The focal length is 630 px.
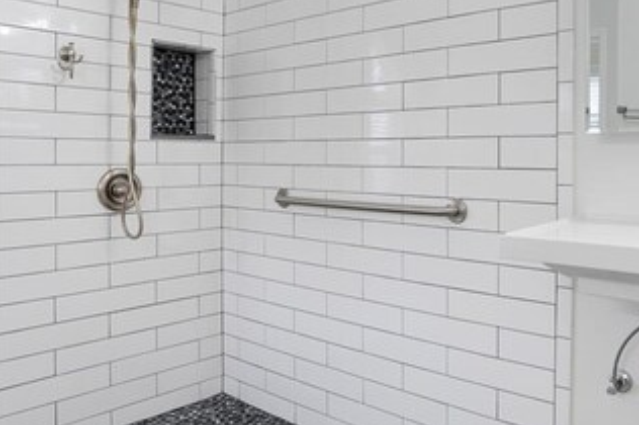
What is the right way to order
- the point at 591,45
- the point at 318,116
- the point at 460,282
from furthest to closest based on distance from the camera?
the point at 318,116, the point at 460,282, the point at 591,45

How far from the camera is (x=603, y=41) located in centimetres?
164

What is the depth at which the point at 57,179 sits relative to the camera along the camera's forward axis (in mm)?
2631

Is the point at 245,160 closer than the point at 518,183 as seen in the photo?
No

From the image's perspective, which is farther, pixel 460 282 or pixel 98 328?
pixel 98 328

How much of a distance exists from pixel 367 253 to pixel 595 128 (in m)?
1.00

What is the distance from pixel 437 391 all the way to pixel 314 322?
65 cm

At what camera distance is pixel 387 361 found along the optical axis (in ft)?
7.62

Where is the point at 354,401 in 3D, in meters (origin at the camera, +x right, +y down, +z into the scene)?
(0.15, 0.71, 2.47)

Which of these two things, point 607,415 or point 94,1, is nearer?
point 607,415

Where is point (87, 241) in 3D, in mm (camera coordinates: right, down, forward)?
(-873, 101, 2725)

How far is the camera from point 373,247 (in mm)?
2350

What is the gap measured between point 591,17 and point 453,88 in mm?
512

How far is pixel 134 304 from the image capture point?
285 centimetres

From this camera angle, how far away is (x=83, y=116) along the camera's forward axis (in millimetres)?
2673

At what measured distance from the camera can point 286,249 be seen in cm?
273

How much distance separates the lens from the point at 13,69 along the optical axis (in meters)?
2.51

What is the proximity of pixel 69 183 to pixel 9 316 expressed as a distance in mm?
513

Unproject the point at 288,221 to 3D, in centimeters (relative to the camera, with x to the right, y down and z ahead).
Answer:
(-11, 3, 271)

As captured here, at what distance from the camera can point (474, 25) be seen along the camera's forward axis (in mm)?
1944

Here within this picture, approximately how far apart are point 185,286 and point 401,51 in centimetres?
147

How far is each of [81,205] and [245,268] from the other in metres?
0.70

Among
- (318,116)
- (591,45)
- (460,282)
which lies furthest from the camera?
(318,116)
